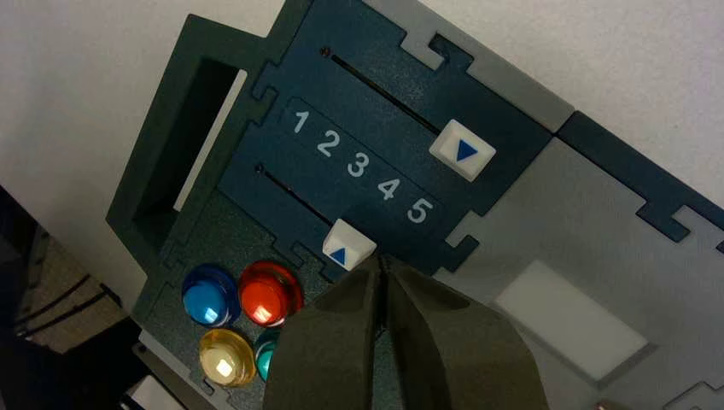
Query: I want to know how far the twin top slider located at (462, 151) is from the camera.
Result: 4.7 inches
Query: Work out how far the bottom slider located at (347, 243) is from the camera's viewpoint.
Result: 5.6 inches
Query: Farther one, the surface at (51, 165) or the surface at (479, 326)?
Result: the surface at (51, 165)
Query: Could you estimate how far the surface at (152, 136) is from the camera?
Result: 6.7 inches
